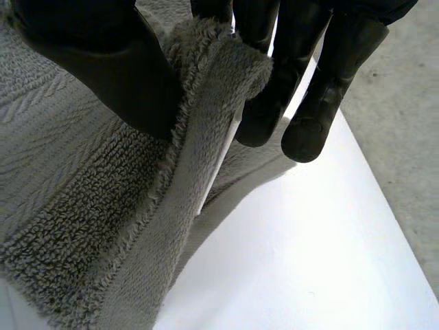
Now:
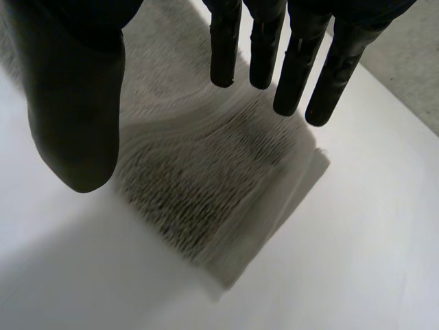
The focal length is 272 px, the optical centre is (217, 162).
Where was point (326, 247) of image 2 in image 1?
out of view
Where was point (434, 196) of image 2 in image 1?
out of view
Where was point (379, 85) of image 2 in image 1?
[374, 185]
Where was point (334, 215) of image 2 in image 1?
out of view
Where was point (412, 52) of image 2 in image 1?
[419, 164]
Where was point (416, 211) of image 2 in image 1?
out of view
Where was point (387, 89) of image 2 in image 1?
[382, 190]
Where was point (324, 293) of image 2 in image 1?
out of view
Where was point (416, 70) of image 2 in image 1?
[416, 184]
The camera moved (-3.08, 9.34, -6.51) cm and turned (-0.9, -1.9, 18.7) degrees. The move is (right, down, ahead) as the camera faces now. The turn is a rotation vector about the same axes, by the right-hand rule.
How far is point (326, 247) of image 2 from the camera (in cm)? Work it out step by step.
In image 1: out of view, so can't triangulate
Estimated depth ≈ 20.5 cm
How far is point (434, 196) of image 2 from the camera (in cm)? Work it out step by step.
In image 1: out of view, so can't triangulate
Estimated depth ≈ 34.3 cm
